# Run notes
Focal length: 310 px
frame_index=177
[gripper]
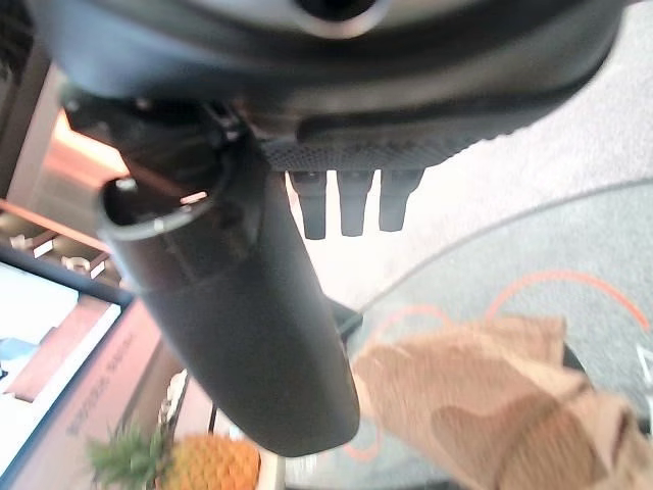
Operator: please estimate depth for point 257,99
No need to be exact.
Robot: 55 millimetres
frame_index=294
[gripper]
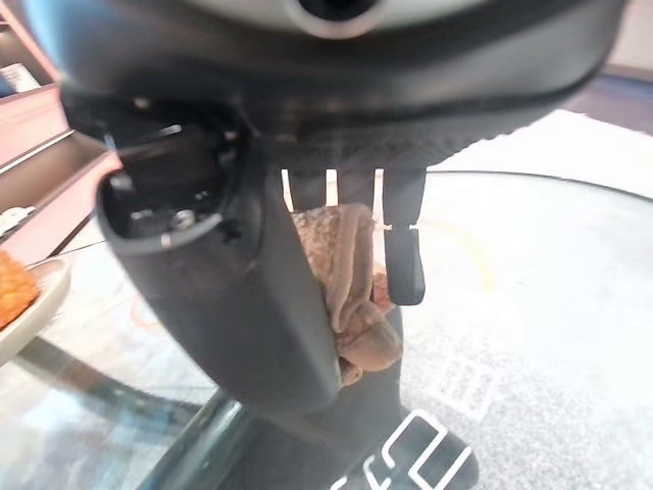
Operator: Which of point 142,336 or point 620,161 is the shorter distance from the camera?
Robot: point 142,336
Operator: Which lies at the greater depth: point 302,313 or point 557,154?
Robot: point 557,154
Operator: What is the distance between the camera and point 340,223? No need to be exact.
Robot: 103 millimetres
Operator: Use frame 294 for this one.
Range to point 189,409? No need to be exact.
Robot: 211 millimetres
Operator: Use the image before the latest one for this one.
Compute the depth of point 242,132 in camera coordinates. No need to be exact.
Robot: 64 millimetres
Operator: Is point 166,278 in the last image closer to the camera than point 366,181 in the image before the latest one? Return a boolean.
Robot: true
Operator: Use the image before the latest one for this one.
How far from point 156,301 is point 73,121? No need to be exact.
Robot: 40 millimetres
